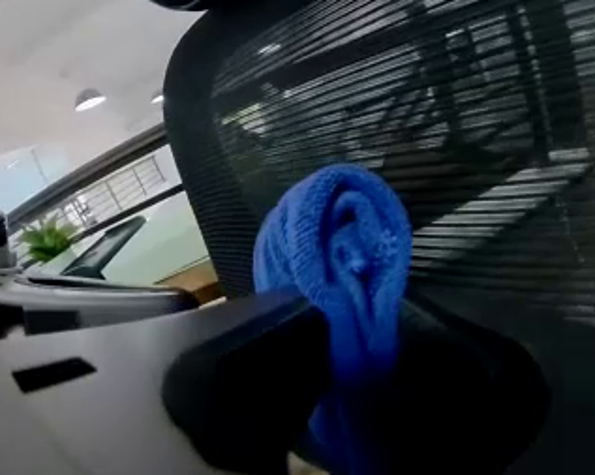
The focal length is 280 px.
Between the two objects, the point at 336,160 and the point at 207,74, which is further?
the point at 207,74

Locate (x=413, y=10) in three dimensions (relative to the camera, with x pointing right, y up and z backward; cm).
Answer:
(4.2, 8.5, -7.8)

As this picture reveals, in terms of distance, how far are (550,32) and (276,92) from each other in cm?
13.6

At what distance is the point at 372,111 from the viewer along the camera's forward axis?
11.1cm

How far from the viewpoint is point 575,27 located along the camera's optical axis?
0.044 metres

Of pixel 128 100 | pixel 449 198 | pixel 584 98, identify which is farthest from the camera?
pixel 128 100

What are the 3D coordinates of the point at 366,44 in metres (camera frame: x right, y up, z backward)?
(0.027, 0.081, -0.098)

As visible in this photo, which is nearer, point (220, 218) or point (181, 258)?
point (220, 218)

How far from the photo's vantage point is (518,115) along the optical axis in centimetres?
7.2

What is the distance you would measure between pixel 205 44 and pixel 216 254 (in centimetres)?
17.4

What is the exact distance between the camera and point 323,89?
124mm

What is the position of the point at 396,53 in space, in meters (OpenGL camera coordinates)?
(0.038, 0.072, -0.091)

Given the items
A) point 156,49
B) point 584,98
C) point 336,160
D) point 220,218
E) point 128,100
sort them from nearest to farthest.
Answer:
1. point 584,98
2. point 336,160
3. point 220,218
4. point 156,49
5. point 128,100

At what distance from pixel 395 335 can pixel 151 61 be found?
254.89 inches

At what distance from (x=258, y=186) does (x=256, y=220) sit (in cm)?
2.6

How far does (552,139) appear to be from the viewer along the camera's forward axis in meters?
0.068

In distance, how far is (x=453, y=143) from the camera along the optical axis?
9.3 cm

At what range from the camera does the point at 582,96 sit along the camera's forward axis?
0.054 metres

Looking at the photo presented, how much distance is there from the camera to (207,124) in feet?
0.681

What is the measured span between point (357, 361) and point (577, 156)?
0.337 ft

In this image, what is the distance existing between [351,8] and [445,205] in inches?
3.81

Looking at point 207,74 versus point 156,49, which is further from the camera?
point 156,49

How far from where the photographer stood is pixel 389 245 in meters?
0.085
